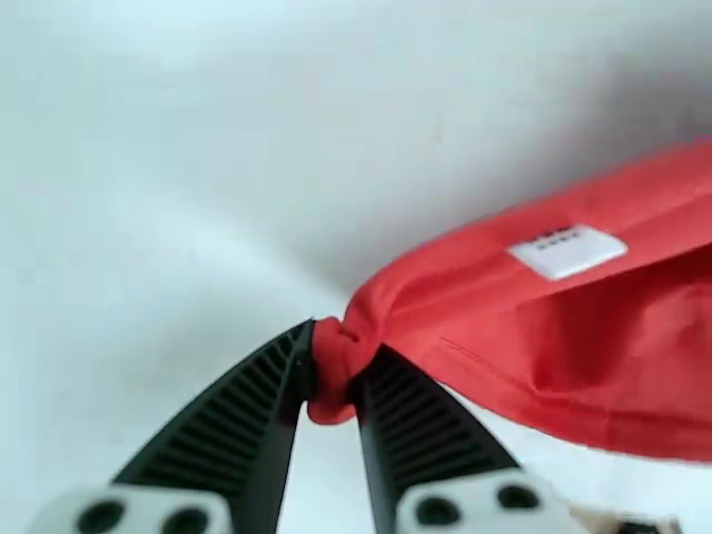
camera distance difference point (215, 33) vs point (237, 406)	9.4 cm
distant one of point (429, 417), point (66, 69)	point (66, 69)
dist point (237, 406) to point (128, 312)	16.5 cm
additional distance point (128, 312) beyond point (227, 468)	15.9 cm
point (41, 501) camera range	28.7 cm
est. distance point (41, 501) to point (215, 33)	27.2 cm
